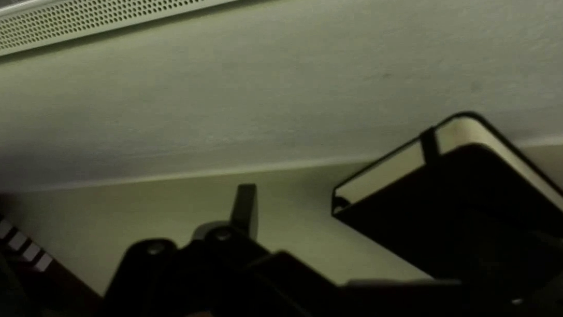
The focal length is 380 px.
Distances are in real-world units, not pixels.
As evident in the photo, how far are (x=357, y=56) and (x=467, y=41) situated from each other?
5.4cm

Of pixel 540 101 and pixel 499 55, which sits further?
pixel 499 55

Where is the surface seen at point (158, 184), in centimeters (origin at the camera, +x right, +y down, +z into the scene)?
(-6.1, 1.3, 19.1)

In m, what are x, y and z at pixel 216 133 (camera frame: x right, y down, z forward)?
(-0.034, -0.013, 0.198)

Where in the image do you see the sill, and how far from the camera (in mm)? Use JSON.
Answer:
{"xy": [132, 216], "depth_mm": 217}

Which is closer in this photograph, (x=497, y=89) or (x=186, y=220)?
(x=497, y=89)

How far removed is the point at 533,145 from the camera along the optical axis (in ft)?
0.454

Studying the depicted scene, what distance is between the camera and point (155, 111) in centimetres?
23.1

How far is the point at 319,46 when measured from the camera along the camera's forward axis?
0.206 metres

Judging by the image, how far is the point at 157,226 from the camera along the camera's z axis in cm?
22.1

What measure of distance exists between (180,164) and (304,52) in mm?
90

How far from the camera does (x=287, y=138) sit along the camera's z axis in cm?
18.0

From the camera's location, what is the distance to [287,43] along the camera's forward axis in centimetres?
20.9

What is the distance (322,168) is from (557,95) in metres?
0.099

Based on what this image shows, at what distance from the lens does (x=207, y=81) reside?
0.759ft

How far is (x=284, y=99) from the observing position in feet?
0.661

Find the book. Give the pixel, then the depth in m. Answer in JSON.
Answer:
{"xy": [453, 204], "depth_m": 0.150}

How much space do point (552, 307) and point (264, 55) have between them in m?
0.177

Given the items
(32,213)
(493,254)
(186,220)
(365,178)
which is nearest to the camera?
(493,254)
